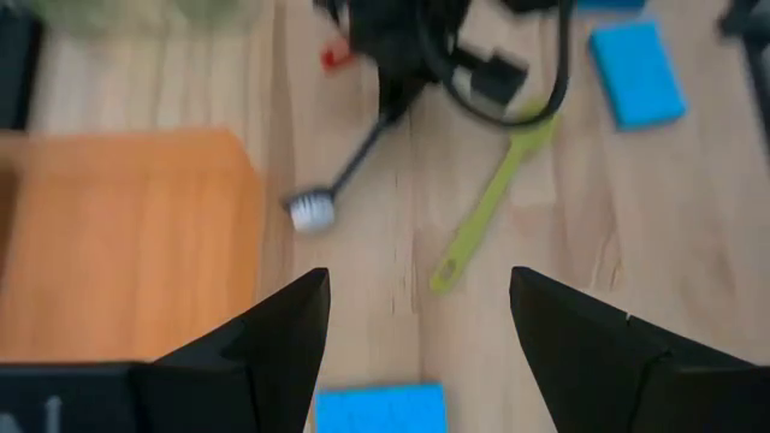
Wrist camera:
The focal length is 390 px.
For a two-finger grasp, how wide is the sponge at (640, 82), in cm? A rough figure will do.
Around 7 cm.
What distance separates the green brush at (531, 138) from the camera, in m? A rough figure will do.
Around 0.36 m.
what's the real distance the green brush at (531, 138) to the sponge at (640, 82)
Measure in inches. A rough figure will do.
Around 5 in.
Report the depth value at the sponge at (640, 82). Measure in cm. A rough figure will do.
Around 37 cm.
